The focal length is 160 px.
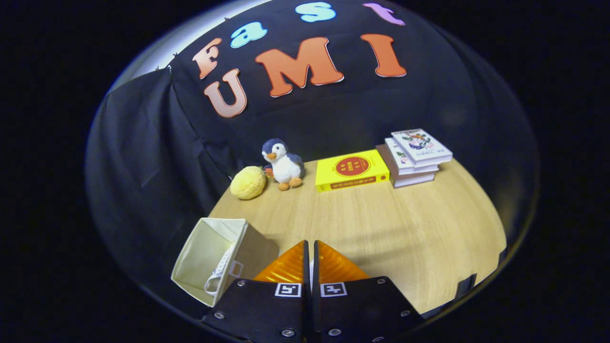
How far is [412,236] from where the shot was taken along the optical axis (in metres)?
0.295

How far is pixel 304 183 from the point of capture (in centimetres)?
60.9

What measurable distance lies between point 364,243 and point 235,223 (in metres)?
0.303

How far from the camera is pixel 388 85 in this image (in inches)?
19.00

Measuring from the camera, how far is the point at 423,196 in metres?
0.370

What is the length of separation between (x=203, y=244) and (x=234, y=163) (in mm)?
843

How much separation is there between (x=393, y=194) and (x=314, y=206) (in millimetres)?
253

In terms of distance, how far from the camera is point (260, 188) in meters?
0.639

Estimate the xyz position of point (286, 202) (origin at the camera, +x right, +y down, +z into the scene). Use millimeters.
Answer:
(-88, 103, 555)

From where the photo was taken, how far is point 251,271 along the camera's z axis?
24.4 cm

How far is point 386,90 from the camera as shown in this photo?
505mm

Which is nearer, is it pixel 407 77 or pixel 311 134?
pixel 407 77

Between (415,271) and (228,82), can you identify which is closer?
(415,271)

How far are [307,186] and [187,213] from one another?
2.932 ft

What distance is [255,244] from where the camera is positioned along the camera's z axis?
0.942 ft

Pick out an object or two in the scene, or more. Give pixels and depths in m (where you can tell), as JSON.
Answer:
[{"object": "storage box", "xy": [209, 257], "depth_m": 0.325}, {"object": "shoe", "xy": [220, 274]}]

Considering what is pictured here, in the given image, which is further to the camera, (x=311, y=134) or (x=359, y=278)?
(x=311, y=134)

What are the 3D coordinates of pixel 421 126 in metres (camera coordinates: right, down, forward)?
(0.515, -0.277, 0.557)
